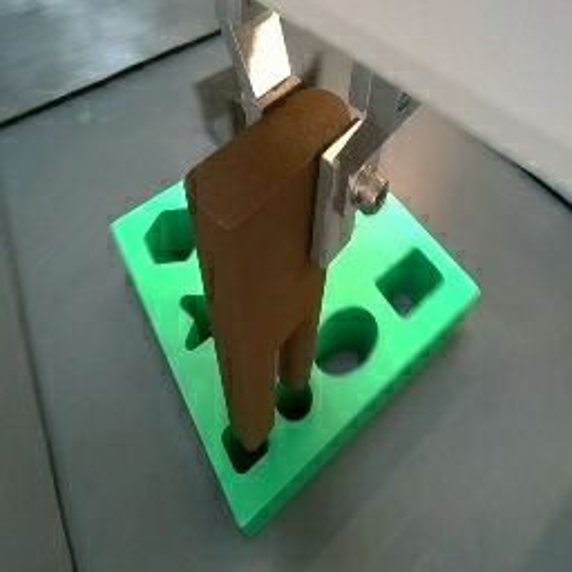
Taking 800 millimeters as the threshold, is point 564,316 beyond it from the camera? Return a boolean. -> False
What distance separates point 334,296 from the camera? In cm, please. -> 28.5 centimeters
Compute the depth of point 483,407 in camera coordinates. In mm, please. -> 296 millimeters
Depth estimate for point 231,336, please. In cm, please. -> 14.6 centimeters
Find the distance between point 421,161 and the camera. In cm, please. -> 42.9 centimeters
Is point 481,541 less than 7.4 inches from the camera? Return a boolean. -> False
